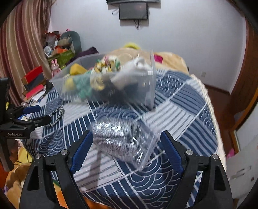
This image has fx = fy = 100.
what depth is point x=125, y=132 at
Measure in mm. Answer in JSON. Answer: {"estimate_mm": 123}
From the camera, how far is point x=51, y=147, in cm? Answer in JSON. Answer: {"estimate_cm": 14.6}
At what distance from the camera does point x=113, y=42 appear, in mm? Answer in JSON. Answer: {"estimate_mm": 1333}
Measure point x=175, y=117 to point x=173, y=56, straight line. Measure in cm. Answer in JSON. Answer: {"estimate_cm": 71.8}
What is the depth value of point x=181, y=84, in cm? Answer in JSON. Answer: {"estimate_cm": 21.1}
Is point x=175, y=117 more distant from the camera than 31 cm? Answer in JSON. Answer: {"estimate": false}
